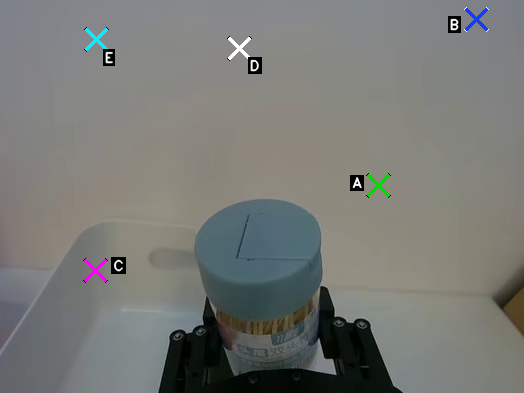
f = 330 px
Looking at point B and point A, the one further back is point A.
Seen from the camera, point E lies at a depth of 26cm.
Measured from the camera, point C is 32cm away.
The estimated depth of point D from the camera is 27cm.
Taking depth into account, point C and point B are 41cm apart.
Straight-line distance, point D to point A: 21cm.
